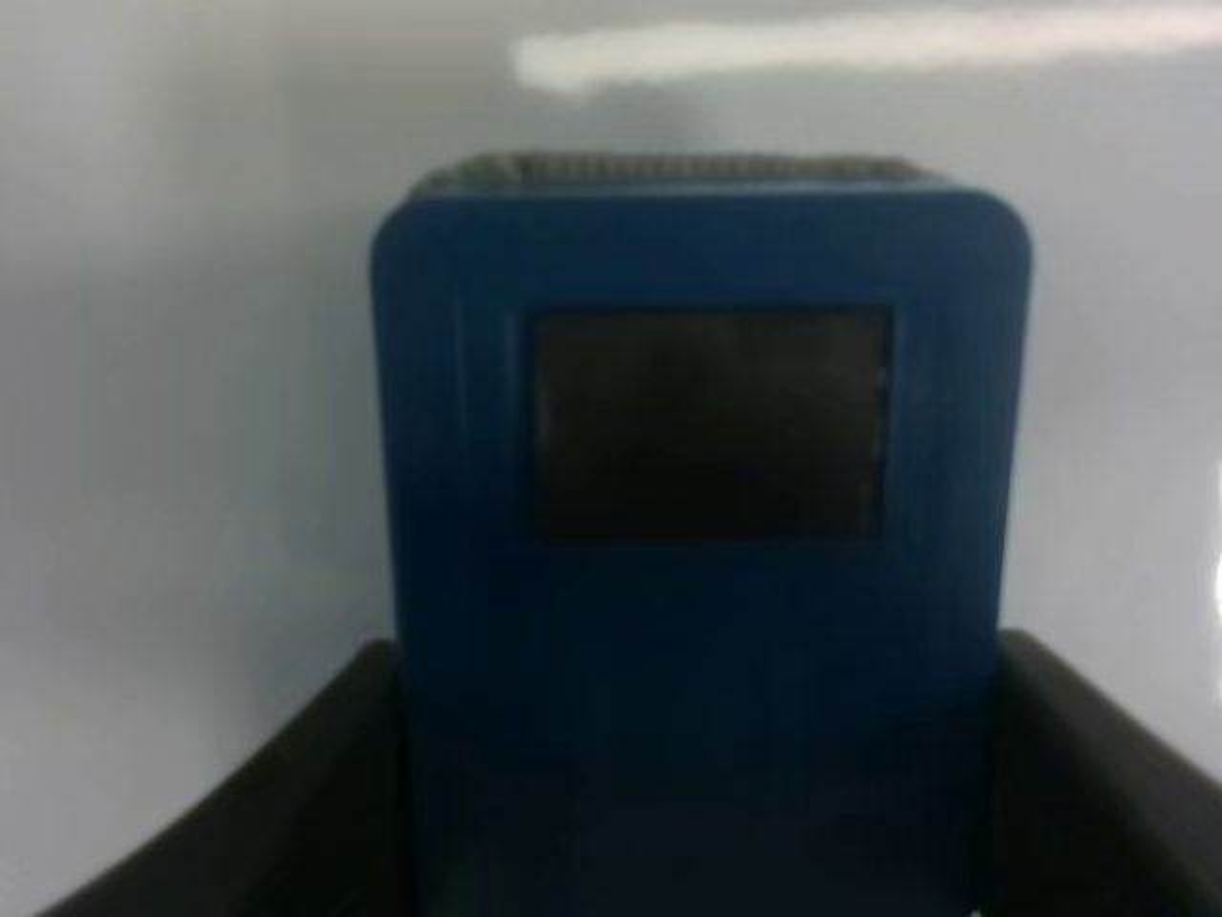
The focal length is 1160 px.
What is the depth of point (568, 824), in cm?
10.0
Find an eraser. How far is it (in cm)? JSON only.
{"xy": [697, 421], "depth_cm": 9.2}
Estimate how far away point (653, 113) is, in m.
0.126
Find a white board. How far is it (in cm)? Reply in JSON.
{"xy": [193, 381], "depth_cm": 12.8}
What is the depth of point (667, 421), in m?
0.092
